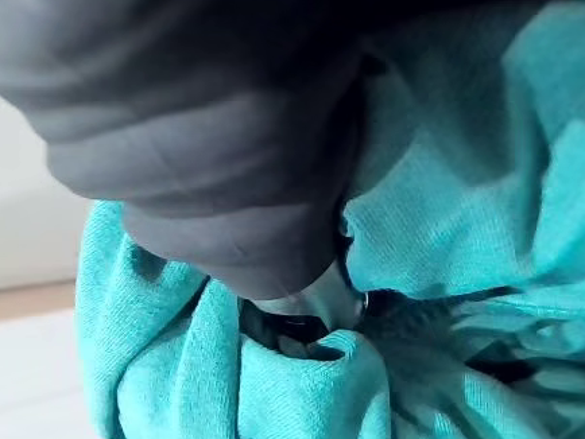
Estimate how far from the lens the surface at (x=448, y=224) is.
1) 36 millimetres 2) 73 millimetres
2
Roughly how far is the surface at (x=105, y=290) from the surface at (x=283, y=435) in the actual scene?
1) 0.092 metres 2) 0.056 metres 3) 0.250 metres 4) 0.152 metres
2
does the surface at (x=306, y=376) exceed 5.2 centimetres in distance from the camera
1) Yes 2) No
1
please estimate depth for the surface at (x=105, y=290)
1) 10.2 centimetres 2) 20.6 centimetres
1
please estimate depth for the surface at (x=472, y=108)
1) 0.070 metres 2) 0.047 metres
1
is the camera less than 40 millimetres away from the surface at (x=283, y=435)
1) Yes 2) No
2
